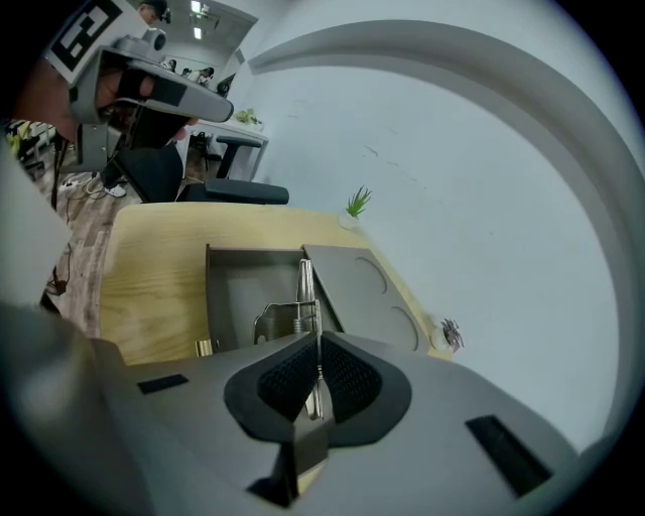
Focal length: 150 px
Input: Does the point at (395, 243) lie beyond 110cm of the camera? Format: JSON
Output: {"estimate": false}
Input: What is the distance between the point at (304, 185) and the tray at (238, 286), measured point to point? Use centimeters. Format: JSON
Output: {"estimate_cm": 67.1}
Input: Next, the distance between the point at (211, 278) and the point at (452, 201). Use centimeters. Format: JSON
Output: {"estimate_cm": 55.8}
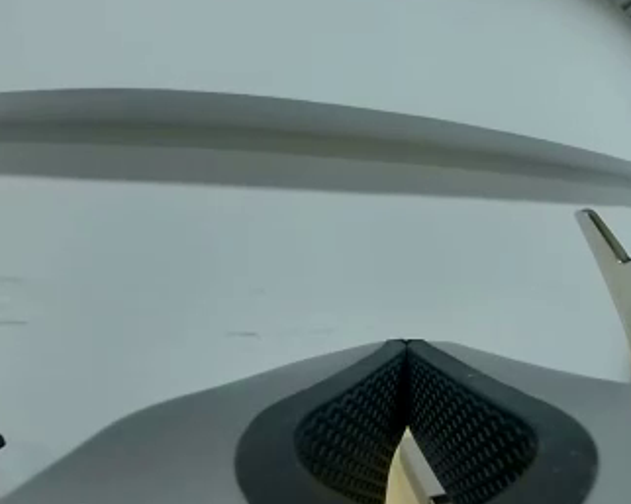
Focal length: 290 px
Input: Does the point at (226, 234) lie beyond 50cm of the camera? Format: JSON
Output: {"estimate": true}
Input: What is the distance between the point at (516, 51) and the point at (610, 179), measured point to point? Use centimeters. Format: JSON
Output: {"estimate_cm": 79.7}
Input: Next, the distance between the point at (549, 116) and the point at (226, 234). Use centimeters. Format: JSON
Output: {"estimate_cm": 104.7}
